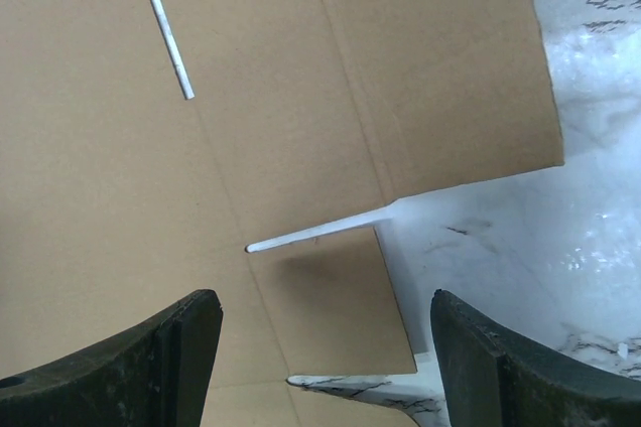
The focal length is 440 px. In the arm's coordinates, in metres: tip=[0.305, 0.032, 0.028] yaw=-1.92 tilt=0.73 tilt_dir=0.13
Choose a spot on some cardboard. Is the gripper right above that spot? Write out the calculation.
Cardboard: pixel (100, 186)
Spot straight below the gripper: (341, 285)
Gap right in the image ≈ -0.114 m
Gap up in the image ≈ 0.033 m
Image right, in the arm's axes = (cos(yaw), sin(yaw)) = (cos(-1.92), sin(-1.92)) = (-0.342, -0.940)
Image up, in the arm's axes = (-sin(yaw), cos(yaw)) = (0.940, -0.342)
Move = gap right · image right + gap up · image up = -0.114 · (-0.342, -0.940) + 0.033 · (0.940, -0.342) = (0.070, 0.096) m
Goal = tip + move = (0.305, 0.032) + (0.070, 0.096) = (0.375, 0.128) m
Length of the move = √(0.070² + 0.096²) = 0.119 m
Lined up (within 0.02 m)? 0.119 ≥ 0.02, so no
